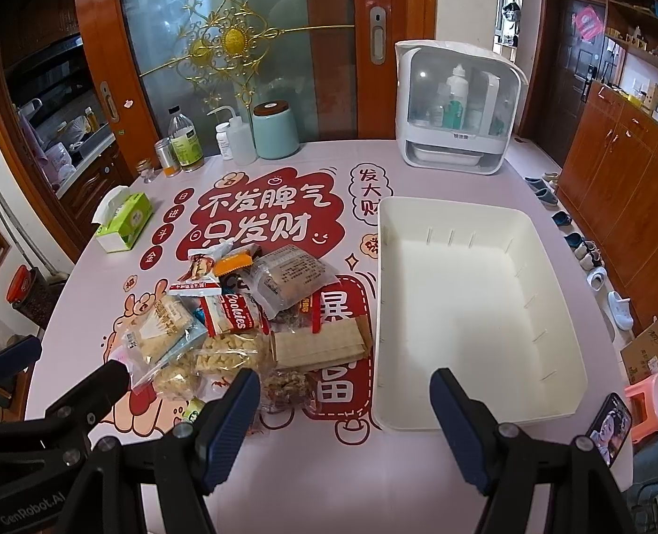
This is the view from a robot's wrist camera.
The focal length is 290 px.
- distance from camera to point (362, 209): 21 in.
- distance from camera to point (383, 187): 22 in.
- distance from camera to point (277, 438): 11 in.
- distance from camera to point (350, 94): 26 in.
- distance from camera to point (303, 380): 12 in.
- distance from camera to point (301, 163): 26 in.
